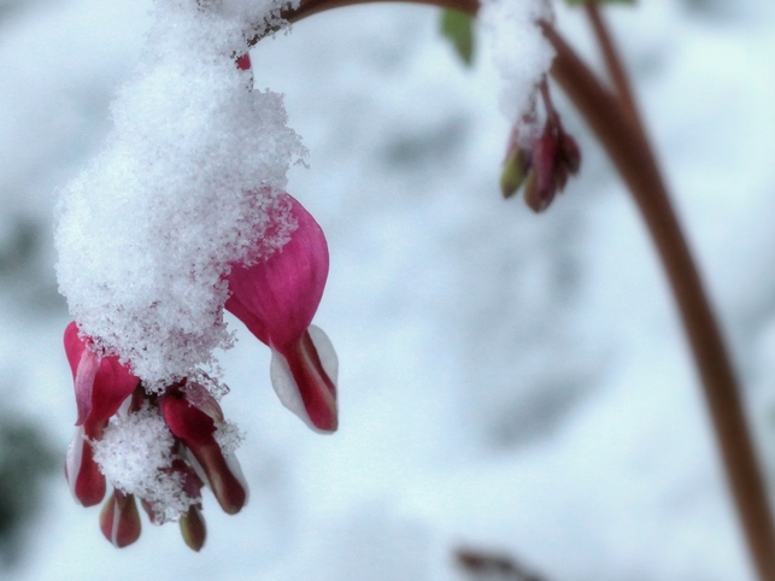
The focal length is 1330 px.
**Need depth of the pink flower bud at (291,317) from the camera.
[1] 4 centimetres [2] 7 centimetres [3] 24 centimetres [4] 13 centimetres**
[4]

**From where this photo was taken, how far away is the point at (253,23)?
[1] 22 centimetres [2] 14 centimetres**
[2]

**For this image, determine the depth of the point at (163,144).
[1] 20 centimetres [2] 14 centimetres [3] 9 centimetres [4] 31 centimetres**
[2]

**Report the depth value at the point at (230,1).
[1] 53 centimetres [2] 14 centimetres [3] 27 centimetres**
[2]

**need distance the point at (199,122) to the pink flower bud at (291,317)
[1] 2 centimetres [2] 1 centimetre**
[1]

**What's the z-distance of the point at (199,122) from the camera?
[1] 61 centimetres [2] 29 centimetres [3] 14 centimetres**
[3]

